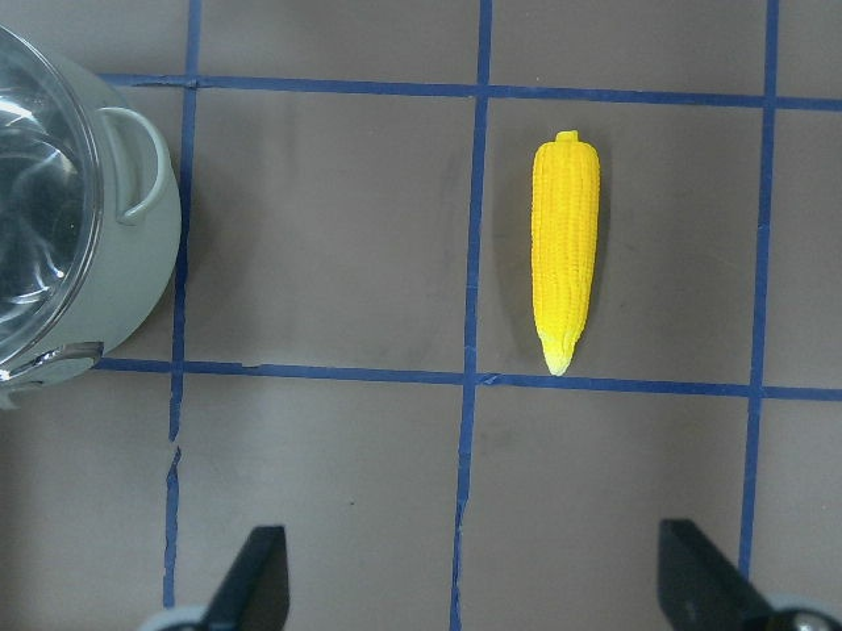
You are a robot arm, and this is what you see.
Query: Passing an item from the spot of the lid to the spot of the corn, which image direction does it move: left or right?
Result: right
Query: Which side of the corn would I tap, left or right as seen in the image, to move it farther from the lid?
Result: left
